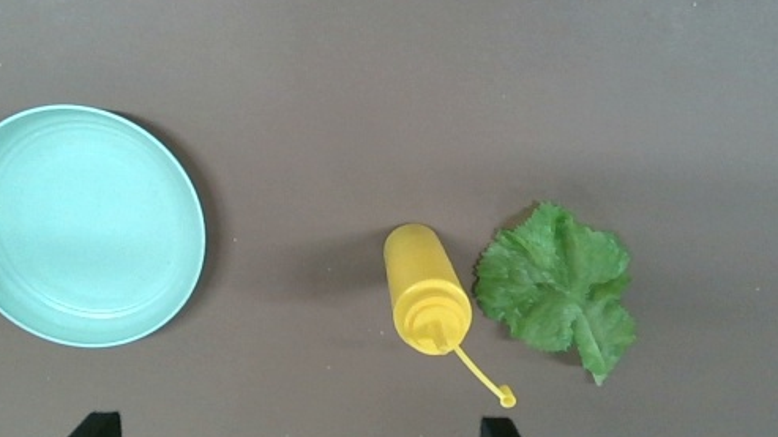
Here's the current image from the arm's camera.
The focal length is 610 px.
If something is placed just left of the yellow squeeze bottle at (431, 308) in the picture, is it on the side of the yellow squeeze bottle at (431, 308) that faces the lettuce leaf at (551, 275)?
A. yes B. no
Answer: B
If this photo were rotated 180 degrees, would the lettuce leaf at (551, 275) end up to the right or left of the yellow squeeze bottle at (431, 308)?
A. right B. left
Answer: B
